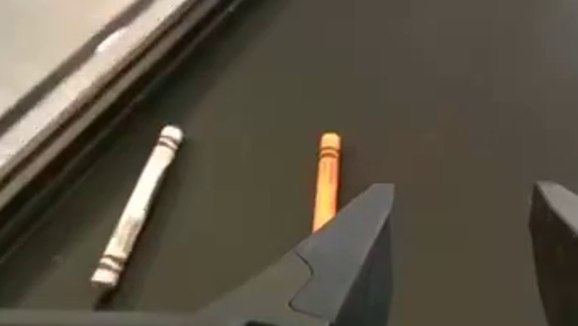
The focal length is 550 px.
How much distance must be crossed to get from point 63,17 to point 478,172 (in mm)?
1997

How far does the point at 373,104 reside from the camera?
0.26 m

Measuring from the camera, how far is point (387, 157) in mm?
243

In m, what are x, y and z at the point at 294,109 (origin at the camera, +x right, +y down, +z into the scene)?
(0.003, -0.027, 0.274)

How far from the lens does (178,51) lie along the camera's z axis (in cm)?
30.9

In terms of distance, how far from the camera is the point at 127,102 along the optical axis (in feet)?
0.96

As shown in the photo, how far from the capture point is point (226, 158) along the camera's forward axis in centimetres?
26.5

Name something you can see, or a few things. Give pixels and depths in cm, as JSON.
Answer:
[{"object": "orange crayon", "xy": [326, 177], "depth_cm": 23.5}]

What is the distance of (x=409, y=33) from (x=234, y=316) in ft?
0.83

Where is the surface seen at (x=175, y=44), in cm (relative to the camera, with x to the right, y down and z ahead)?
(-5.9, -6.3, 30.4)

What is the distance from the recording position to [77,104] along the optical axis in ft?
0.93

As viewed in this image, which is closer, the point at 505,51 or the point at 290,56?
the point at 505,51

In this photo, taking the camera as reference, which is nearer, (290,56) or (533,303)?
(533,303)

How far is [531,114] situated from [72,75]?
1715mm

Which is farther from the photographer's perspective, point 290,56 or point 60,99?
point 60,99

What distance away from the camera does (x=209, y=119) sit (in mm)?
283

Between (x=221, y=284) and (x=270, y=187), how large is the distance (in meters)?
0.05

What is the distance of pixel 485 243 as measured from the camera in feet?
0.68
